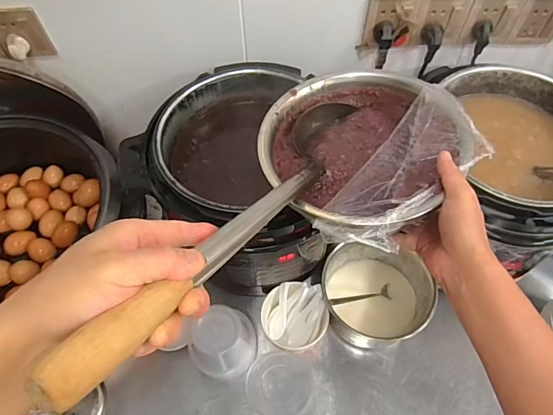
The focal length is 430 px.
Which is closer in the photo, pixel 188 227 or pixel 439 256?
pixel 188 227

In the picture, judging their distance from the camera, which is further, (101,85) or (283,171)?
(101,85)

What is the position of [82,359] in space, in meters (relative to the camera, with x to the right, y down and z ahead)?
(-0.099, 0.078, 0.220)

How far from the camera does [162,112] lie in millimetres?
718

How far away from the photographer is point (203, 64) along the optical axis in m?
0.813

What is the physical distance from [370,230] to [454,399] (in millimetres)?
493

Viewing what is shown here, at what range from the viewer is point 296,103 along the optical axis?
59.3 centimetres

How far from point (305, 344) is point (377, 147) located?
41.9 cm

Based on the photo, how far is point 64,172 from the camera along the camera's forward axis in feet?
2.871

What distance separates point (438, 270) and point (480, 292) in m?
0.051

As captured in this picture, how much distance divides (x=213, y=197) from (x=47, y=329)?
460 millimetres

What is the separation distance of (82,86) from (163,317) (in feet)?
2.465

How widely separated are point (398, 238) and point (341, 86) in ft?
0.743

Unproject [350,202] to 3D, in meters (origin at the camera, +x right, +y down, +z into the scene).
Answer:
(0.083, -0.005, 0.484)

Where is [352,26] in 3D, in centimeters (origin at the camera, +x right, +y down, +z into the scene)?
(13.1, -31.3, 74.3)

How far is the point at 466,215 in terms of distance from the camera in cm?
43.7

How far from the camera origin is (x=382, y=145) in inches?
20.94

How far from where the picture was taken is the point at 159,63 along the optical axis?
0.824 metres

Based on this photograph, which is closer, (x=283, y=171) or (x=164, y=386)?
(x=283, y=171)

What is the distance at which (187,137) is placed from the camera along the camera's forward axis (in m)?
0.764

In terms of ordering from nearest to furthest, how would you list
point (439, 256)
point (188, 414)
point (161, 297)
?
1. point (161, 297)
2. point (439, 256)
3. point (188, 414)

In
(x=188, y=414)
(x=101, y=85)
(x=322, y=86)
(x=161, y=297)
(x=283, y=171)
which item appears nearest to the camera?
(x=161, y=297)

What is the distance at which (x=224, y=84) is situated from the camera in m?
0.775
